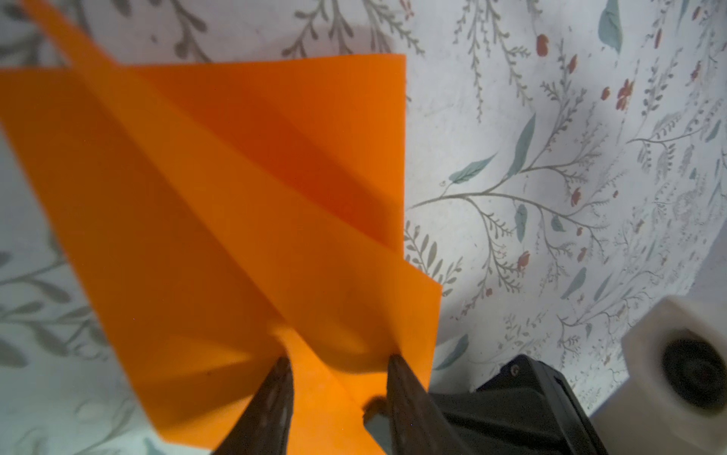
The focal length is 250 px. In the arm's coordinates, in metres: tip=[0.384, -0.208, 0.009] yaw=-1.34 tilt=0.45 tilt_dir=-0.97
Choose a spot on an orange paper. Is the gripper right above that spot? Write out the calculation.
Orange paper: at (218, 181)
Where the gripper would land: (334, 362)
Offset right in the picture ≈ -0.032 m
Offset up in the picture ≈ 0.067 m
Picture right, in the arm's axes = (cos(yaw), sin(yaw)) = (cos(-1.34), sin(-1.34)) = (0.229, -0.973)
Picture up, in the arm's axes = (-sin(yaw), cos(yaw)) = (0.973, 0.229)
Move = offset right × picture right + offset up × picture up = -0.032 × (0.229, -0.973) + 0.067 × (0.973, 0.229) = (0.058, 0.046) m
Goal = tip + move = (0.384, -0.208) + (0.058, 0.046) = (0.442, -0.162) m
Distance to move = √(0.058² + 0.046²) = 0.074 m
Lined up (within 0.02 m)? 0.074 ≥ 0.02, so no
